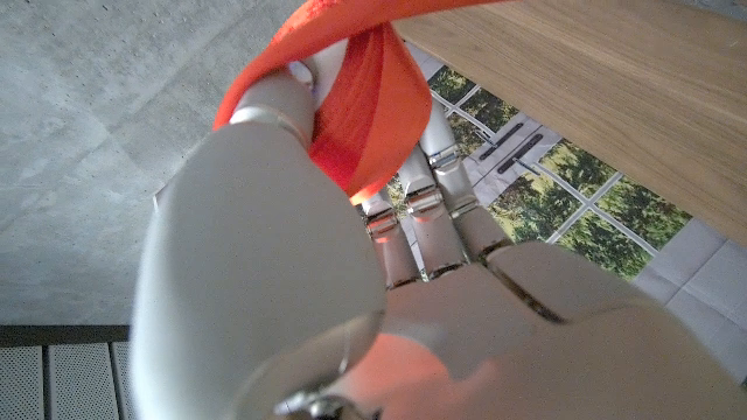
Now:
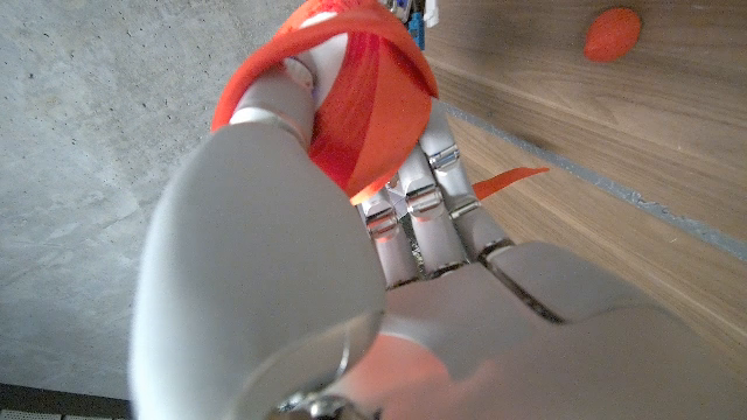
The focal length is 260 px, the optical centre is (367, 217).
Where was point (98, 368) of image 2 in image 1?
[126, 301]
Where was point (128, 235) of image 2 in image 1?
[109, 167]
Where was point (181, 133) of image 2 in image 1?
[128, 31]
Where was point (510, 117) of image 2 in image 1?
out of view
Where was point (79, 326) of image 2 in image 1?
[93, 266]
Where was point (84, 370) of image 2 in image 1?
[113, 304]
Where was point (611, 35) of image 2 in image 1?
out of view
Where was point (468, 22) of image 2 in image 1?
out of view
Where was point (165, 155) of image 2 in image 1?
[118, 64]
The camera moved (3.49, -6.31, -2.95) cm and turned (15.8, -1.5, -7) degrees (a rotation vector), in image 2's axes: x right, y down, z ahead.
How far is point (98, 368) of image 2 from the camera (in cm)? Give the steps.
Same point in image 1: (126, 301)
Lens distortion: small, but non-square pixels can throw off triangulation
Estimated depth ≈ 106.9 cm
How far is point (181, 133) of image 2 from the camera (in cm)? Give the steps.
Same point in image 1: (128, 31)
Lens distortion: small, but non-square pixels can throw off triangulation
Estimated depth ≈ 78.6 cm
